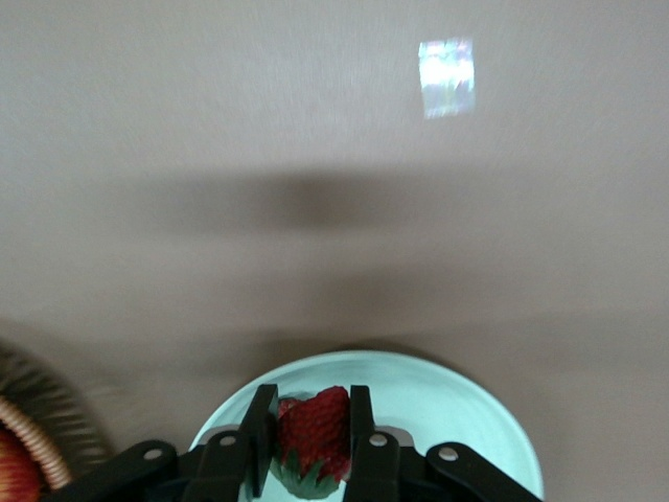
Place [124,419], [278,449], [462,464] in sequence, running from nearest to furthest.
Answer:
[462,464]
[278,449]
[124,419]

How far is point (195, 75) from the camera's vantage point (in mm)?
185

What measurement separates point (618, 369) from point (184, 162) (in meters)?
0.258

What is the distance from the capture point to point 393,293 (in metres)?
0.214

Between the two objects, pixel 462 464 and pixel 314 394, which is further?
pixel 314 394

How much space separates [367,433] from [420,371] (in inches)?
3.59

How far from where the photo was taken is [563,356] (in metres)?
0.223

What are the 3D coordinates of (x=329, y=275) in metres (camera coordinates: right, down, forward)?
(-0.004, 0.010, 0.211)

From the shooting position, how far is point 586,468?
244 mm

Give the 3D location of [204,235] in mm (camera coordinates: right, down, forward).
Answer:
(-68, -10, 206)

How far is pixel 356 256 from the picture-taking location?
0.208 metres

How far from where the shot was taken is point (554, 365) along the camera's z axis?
0.225 meters

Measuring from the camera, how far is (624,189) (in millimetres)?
198

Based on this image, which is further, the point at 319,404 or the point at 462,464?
the point at 319,404

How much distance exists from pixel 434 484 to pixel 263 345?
0.442 feet

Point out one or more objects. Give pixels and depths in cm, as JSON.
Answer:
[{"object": "strawberry", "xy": [312, 431], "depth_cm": 13.6}]

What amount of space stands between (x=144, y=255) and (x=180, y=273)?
20 mm

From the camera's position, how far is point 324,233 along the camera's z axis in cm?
20.5
